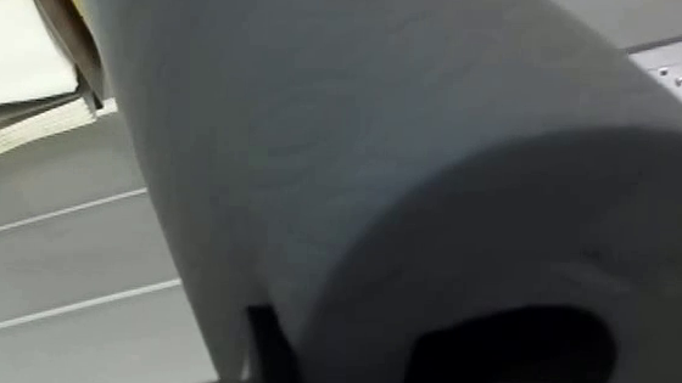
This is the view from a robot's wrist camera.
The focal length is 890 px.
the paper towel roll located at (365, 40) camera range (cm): 16.1
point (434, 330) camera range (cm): 14.9
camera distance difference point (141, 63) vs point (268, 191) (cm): 5.3
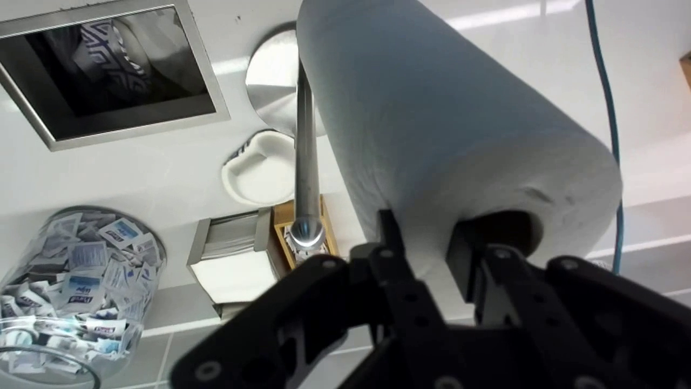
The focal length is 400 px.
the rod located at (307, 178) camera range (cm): 39.1
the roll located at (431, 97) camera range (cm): 15.6
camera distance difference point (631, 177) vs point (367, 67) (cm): 59.2
